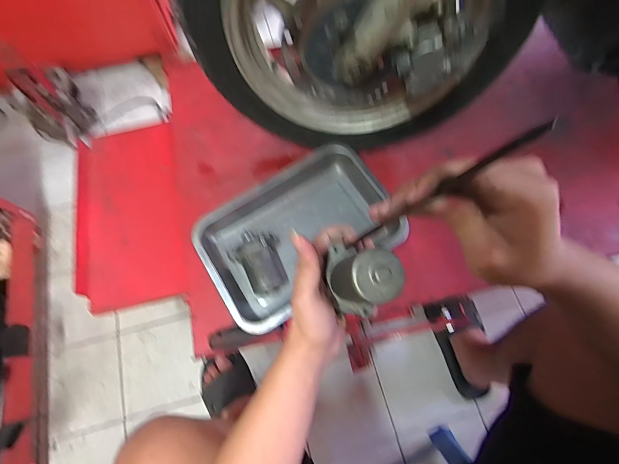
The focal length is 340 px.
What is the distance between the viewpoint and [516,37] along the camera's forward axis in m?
0.44

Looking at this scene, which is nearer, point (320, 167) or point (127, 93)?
point (320, 167)

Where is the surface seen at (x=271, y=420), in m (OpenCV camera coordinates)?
(-0.034, 0.165, 0.297)

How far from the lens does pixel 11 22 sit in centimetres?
102.1

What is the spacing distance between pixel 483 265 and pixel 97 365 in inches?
36.04

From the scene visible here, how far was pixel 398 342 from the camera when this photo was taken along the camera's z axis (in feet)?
2.64

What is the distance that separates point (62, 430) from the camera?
775 millimetres

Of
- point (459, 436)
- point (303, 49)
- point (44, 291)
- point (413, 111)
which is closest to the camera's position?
point (303, 49)

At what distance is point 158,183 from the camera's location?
0.62 metres

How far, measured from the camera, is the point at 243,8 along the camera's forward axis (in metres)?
0.42

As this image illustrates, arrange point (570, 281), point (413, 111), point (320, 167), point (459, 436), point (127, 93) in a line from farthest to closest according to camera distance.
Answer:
point (127, 93)
point (459, 436)
point (320, 167)
point (413, 111)
point (570, 281)

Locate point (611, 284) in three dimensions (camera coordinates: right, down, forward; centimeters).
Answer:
(22.5, 3.9, 25.3)

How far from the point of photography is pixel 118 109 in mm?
1074

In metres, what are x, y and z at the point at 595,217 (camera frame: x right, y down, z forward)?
(0.479, -0.024, 0.570)

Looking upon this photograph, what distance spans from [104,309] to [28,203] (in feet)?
2.26

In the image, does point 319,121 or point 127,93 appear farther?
point 127,93

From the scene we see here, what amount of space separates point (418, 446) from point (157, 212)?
0.73 metres

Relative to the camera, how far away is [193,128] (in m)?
0.66

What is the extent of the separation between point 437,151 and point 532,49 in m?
0.27

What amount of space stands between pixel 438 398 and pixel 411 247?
449mm

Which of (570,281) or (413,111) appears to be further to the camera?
(413,111)

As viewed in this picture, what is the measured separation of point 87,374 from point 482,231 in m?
0.94

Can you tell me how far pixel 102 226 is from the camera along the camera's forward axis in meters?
0.58
